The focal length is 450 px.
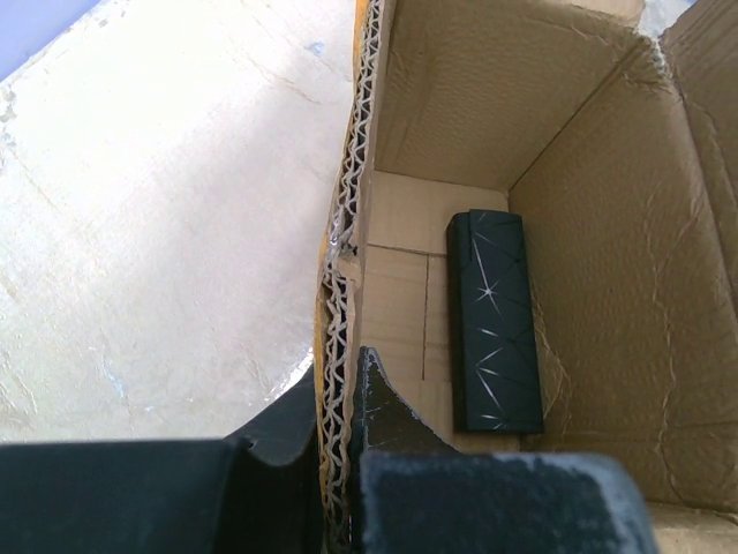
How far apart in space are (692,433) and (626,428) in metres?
0.035

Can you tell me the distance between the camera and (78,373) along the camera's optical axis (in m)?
0.311

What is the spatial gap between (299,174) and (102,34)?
21.9cm

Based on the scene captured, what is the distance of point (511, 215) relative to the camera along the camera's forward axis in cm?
34.2

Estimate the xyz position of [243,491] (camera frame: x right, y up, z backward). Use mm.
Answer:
(-12, -18, -39)

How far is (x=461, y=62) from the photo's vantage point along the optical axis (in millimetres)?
273

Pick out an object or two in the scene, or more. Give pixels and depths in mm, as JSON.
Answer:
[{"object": "black patterned case", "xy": [494, 317], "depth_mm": 312}, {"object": "corrugated wall", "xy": [339, 289], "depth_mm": 90}]

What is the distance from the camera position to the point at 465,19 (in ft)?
0.815

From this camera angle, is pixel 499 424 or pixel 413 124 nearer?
pixel 499 424

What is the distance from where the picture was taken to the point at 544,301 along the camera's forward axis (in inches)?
12.10

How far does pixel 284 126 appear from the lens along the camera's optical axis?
0.393 metres

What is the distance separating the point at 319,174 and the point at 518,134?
0.164 meters

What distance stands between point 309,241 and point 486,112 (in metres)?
0.165

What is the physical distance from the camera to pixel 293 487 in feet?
0.144

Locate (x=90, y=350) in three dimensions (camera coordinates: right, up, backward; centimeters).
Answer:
(-20.3, -4.9, -31.6)

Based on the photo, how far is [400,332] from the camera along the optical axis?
335 millimetres

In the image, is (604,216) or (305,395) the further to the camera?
(604,216)
